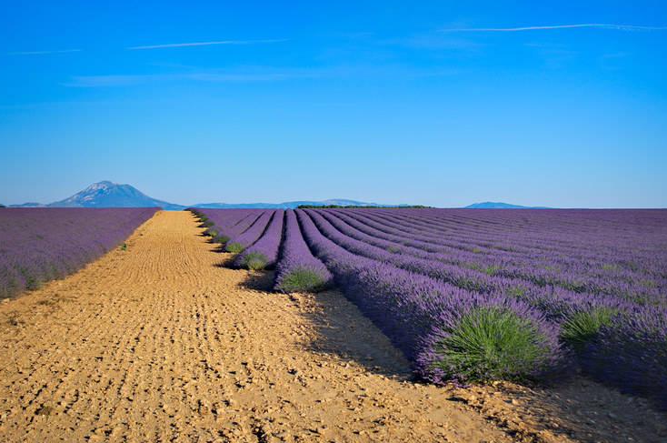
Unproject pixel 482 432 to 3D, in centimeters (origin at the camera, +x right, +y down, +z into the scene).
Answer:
(100, 141, 302)

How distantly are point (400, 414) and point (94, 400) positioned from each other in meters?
2.36

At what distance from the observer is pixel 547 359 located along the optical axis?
382 centimetres

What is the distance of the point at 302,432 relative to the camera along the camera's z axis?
3.11 m

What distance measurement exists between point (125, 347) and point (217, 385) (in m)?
1.72

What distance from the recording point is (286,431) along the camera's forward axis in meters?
3.13

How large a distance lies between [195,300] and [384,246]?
20.5ft

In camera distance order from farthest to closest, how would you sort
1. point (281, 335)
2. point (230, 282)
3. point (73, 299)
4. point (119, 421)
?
point (230, 282), point (73, 299), point (281, 335), point (119, 421)

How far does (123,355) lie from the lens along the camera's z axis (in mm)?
4957

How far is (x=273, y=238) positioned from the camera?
56.1 ft

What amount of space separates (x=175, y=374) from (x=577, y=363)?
3.67m

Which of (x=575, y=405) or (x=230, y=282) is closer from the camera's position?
(x=575, y=405)

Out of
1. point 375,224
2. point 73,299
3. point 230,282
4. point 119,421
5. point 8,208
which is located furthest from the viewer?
point 8,208

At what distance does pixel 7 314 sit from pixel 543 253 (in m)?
10.2

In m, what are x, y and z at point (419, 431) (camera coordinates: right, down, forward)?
(0.58, 1.40, 3.06)

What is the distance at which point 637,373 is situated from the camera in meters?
3.44

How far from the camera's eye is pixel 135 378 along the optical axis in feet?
13.9

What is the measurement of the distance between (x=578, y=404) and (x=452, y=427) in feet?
3.54

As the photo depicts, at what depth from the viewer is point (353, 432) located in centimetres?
310

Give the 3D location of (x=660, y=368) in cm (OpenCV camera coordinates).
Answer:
(242, 109, 323)

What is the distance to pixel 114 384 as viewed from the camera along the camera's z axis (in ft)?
13.5

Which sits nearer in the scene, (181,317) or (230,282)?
(181,317)

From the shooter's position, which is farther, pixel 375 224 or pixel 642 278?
pixel 375 224
